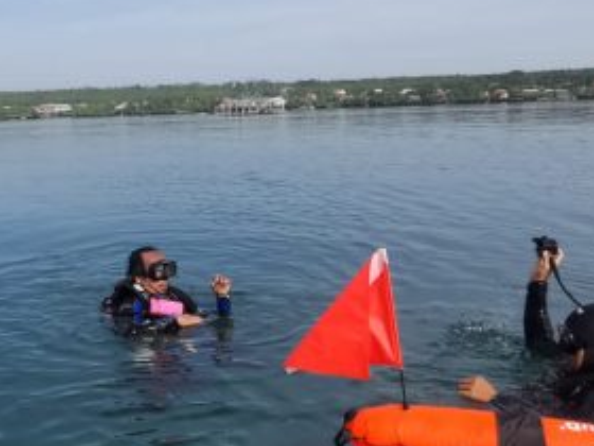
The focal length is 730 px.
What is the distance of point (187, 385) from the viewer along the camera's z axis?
7.01m

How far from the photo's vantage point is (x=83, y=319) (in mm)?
9176

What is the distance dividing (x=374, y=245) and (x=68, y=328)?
7.02 m

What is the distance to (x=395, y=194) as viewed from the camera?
70.2 feet

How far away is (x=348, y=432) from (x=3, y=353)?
4.41 meters

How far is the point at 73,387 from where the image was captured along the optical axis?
6915mm

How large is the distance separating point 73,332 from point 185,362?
6.11ft

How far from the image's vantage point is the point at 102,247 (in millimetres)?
14351

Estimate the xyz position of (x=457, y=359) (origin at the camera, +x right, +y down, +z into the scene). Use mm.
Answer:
(1652, 1460, 8005)

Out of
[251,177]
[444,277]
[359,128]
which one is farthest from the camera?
[359,128]

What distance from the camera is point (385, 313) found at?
219 inches

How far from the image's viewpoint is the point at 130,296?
8.59 metres

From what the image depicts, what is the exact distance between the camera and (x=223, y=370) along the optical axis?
292 inches

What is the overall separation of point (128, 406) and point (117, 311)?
2312 mm

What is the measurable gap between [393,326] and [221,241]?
9.60 m

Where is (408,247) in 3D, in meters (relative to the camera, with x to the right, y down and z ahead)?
(2.04, 0.48, 14.27)

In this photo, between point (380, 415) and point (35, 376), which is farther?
point (35, 376)

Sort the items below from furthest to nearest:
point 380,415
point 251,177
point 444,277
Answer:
point 251,177
point 444,277
point 380,415

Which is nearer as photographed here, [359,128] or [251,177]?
[251,177]

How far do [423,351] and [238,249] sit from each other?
20.6 ft

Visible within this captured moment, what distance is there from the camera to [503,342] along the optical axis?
339 inches

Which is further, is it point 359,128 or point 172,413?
point 359,128

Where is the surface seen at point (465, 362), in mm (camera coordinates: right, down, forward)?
(1725, 1469, 7944)
